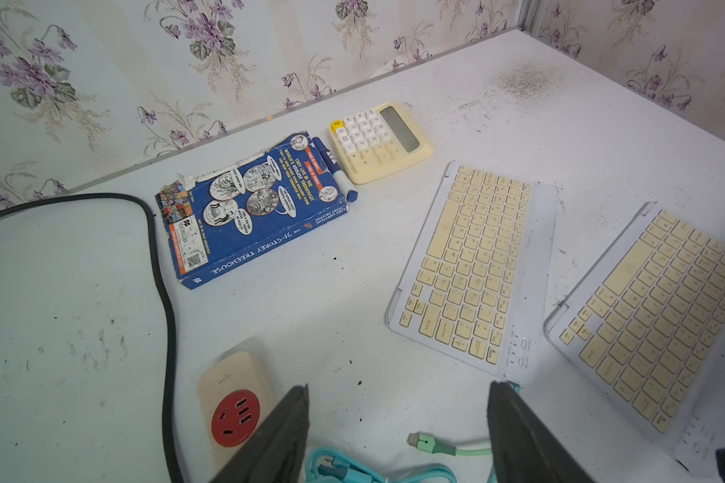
Ignoring the half of the frame that the beige power strip is missing from, which half remains to look at, left or right?
Options: right | left
=> left
Splitting the image down the middle and listing items per half, on which half's list, left or right, does the beige power strip appear?
Options: right | left
=> left
After a horizontal flip (left swapped with right), which half of the image would the wireless keyboard at (479, 261) be in, right or left?
Options: right | left
=> left
If the camera wanted to lean toward the wireless keyboard at (479, 261), which way would it lean, right or left?
Options: right | left
=> right
